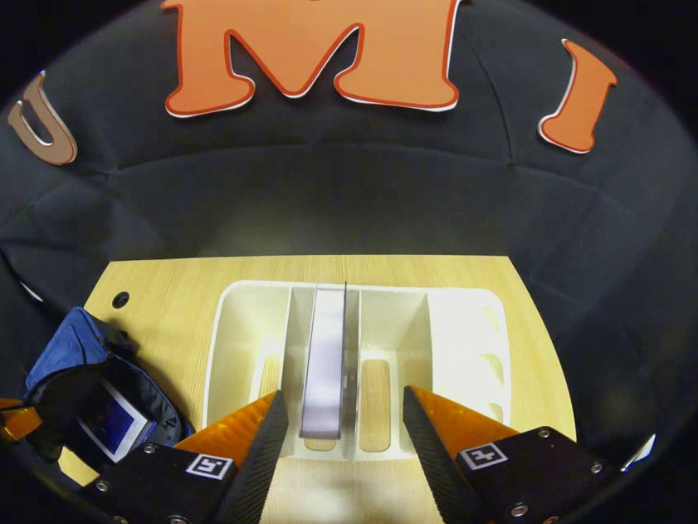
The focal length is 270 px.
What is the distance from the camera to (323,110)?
0.28m

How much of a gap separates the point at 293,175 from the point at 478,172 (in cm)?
28.9

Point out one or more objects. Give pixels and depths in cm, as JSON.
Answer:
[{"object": "cream plastic bookshelf", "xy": [463, 341], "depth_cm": 27.8}, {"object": "grey-spined upright book", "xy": [325, 366], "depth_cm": 19.0}]

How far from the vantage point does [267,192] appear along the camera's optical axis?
16.08 inches

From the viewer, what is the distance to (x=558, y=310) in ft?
2.31

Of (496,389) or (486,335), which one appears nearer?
(496,389)

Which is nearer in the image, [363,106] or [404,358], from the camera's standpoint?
[363,106]

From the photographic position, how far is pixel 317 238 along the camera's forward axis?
0.54 meters

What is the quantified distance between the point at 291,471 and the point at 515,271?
0.69m

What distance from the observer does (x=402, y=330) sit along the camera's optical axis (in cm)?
37.7

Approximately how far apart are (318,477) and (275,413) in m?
0.31

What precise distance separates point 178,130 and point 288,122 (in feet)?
0.53

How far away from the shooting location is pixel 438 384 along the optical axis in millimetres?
250

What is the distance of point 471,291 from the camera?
310 mm

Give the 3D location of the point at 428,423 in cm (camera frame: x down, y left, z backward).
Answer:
(8.3, -3.8, -9.7)

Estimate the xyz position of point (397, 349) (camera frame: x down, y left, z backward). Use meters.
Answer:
(0.162, -0.083, -0.412)

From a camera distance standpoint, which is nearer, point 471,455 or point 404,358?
point 471,455

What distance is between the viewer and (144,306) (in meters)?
0.47
